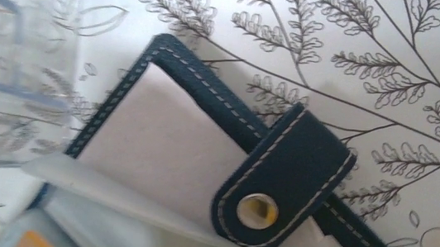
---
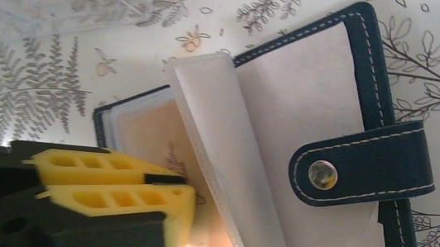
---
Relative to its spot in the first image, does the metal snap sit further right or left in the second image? right
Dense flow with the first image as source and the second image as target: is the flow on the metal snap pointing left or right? right
